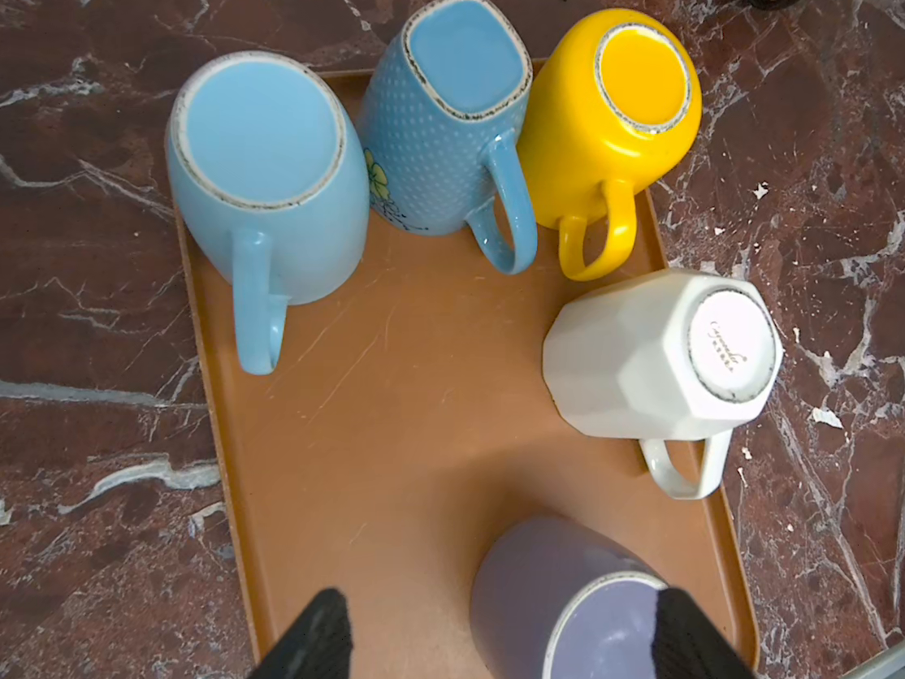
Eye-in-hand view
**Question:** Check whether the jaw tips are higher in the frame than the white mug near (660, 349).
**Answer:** no

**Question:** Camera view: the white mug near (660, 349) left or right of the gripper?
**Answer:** right

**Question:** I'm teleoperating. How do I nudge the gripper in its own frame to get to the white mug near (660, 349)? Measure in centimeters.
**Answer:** right 6.8 centimeters; down 2.9 centimeters; forward 13.5 centimeters

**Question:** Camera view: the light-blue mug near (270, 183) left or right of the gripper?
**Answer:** left

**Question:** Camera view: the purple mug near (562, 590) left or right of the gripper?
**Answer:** right

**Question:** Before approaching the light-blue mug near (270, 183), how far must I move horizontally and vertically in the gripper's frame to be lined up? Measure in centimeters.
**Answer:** left 8.0 centimeters; up 3.8 centimeters

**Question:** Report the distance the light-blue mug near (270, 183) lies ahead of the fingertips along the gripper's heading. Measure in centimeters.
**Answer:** 13.1 centimeters

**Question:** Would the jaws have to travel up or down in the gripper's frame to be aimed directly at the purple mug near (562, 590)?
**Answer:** down

